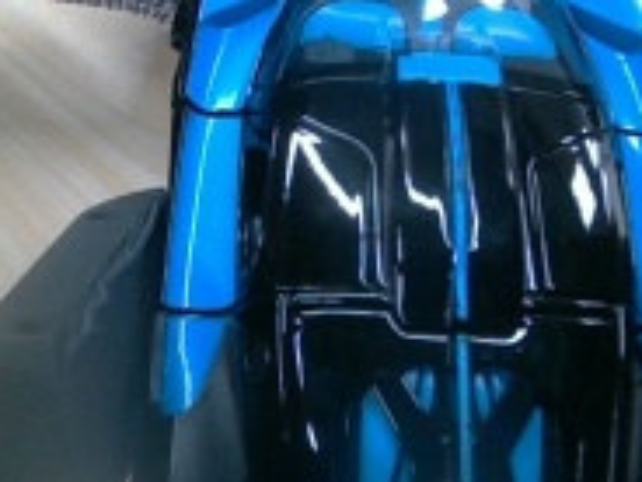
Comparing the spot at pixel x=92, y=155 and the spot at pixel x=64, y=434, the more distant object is the spot at pixel x=92, y=155.
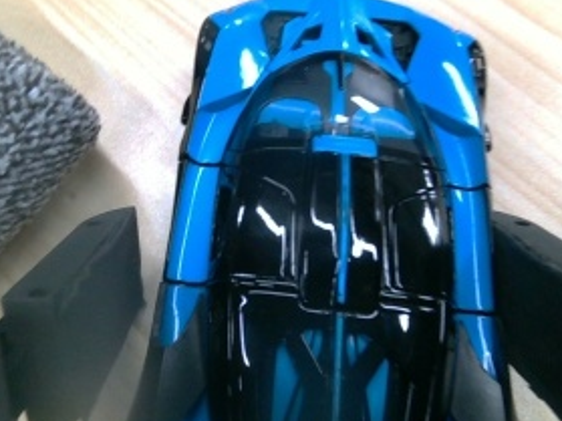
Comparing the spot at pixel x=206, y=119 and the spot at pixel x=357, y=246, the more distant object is the spot at pixel x=206, y=119.
